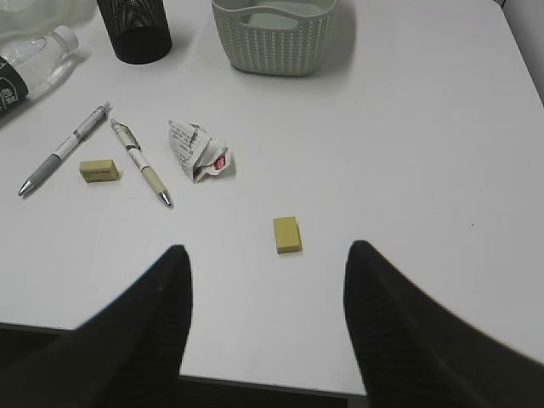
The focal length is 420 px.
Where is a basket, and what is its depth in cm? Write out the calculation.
Position in the image: (269, 37)
Opposite edges: (220, 37), (329, 37)
Apparent span = 329 - 220 = 109 px
Real span: about 13.0 cm
Depth = focal length * real span / apparent span = 420 * 13.0 / 109 = 50.1 cm
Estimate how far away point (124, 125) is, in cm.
47.7
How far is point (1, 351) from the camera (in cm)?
35.0
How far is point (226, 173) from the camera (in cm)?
43.5
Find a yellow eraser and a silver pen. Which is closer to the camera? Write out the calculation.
Yellow eraser: at (286, 227), depth: about 38.1 cm
Silver pen: at (52, 163), depth: about 44.0 cm
Depths: 38.1 < 44.0
Closer: yellow eraser
